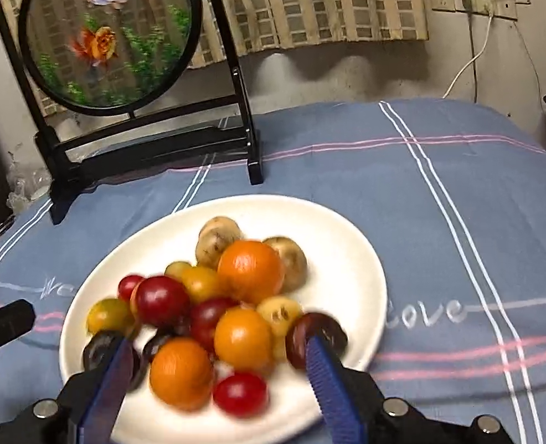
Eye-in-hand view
**What's the distance to pixel (3, 54) from the camera position (cm)? No need to be exact. Digits only.**
98

**For this image, determine the depth of pixel (178, 135). In cm, please. No need to be exact. Digits only.**
50

**Tell me if pixel (91, 290) is farther away than pixel (441, 105).**
nope

**How much is the distance from pixel (178, 135) to pixel (310, 28) (cm)? No need to be exact. Digits only.**
63

**Tell me if pixel (264, 141) is nearer to the camera than 110 cm.**
yep

